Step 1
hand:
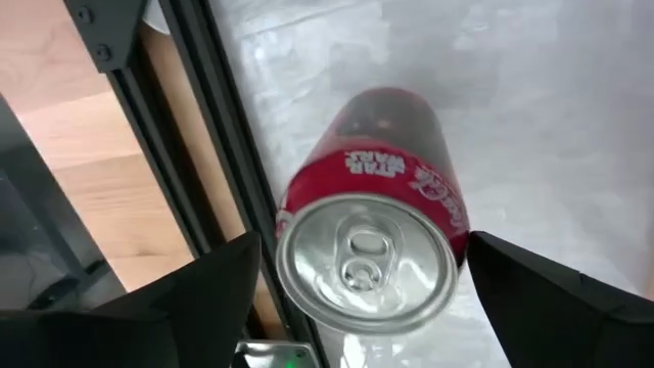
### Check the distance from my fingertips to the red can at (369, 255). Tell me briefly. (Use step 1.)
The gap is 1.5 centimeters.

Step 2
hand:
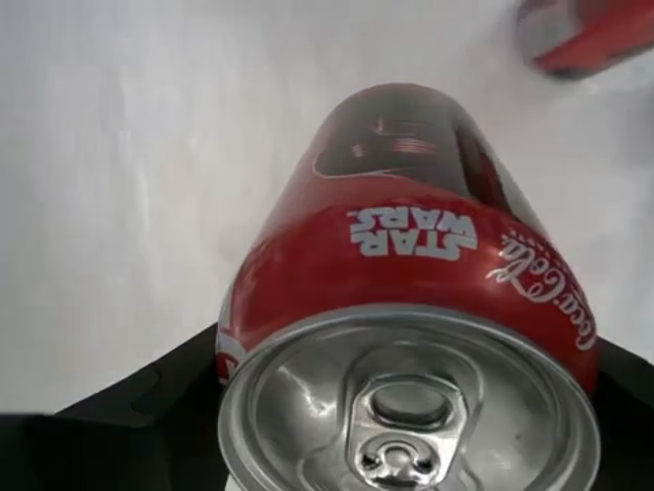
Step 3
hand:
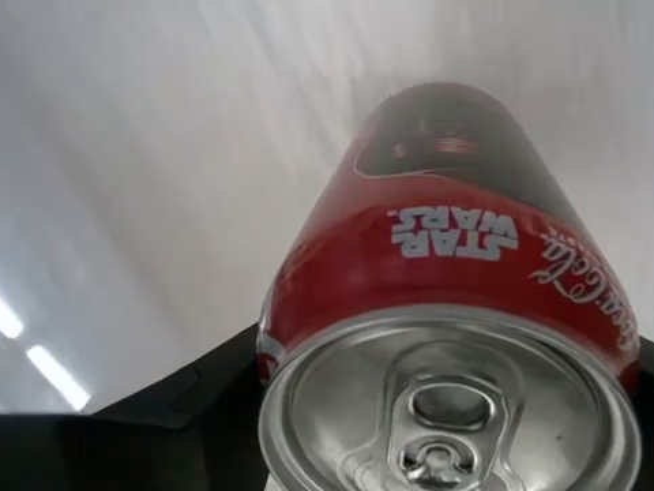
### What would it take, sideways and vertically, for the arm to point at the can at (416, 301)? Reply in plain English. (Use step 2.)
Needs 0.1 centimeters right and 2.9 centimeters up to point at the can at (416, 301).

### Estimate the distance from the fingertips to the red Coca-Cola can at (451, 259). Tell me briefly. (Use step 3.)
That's about 5.2 centimeters.

